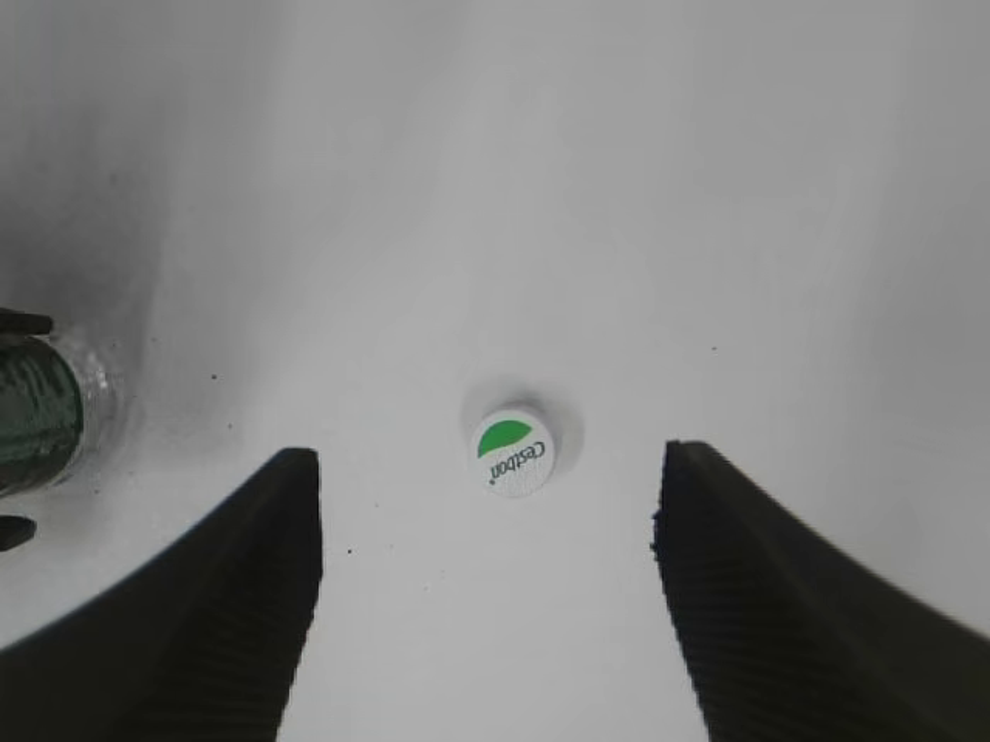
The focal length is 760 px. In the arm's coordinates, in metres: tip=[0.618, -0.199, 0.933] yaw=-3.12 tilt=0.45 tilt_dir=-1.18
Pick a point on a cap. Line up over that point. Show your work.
Cap: pixel (511, 449)
Spot straight below the gripper: (558, 405)
Error right in the picture ≈ -0.016 m
Error up in the picture ≈ -0.015 m
Picture right, in the arm's axes = (cos(yaw), sin(yaw)) = (cos(-3.12), sin(-3.12)) = (-1.000, -0.022)
Picture up, in the arm's axes = (-sin(yaw), cos(yaw)) = (0.022, -1.000)
Move = error right · picture right + error up · picture up = -0.016 · (-1.000, -0.022) + (-0.015) · (0.022, -1.000) = (0.016, 0.015) m
Target = tip + move = (0.618, -0.199) + (0.016, 0.015) = (0.634, -0.184) m
Length of the move = √(0.016² + 0.015²) = 0.022 m
Lined up before moving (within 0.02 m)? 0.022 ≥ 0.02, so no
